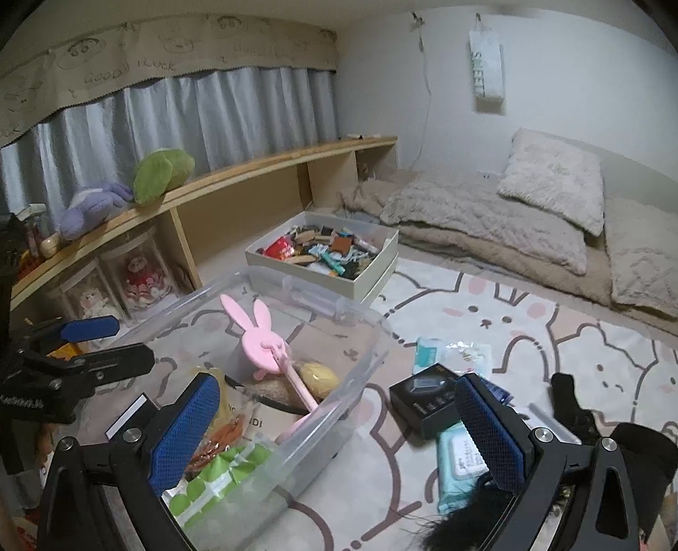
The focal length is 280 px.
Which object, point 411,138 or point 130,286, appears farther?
point 411,138

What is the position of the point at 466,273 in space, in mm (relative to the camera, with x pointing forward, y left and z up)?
(713, -351, 11)

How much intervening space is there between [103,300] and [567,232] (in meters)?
1.30

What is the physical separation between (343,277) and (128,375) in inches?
18.18

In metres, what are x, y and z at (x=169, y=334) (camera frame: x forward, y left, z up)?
(0.324, 0.232, -0.077)

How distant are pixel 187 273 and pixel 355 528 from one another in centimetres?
65.3

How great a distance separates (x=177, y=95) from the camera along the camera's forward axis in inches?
26.83

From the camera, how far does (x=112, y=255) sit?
0.50 metres

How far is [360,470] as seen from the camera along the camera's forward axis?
321 millimetres

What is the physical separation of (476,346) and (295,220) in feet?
1.95

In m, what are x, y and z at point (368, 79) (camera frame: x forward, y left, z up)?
(1.100, -0.141, 0.951)

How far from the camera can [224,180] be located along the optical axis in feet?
2.05

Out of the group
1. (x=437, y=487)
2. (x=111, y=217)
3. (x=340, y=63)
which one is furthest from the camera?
(x=340, y=63)

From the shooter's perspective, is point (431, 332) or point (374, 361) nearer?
point (374, 361)

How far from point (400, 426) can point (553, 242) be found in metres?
0.66

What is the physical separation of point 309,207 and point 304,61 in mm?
718

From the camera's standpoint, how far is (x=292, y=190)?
1.14 meters

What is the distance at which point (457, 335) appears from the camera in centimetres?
52.9

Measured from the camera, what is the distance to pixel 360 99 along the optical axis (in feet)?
3.88

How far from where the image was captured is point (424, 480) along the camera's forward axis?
11.47 inches

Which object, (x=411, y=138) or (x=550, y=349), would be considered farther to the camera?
(x=411, y=138)

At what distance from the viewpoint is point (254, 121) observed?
3.097 ft

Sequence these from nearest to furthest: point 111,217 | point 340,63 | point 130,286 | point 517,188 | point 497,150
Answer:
point 111,217 < point 130,286 < point 517,188 < point 497,150 < point 340,63
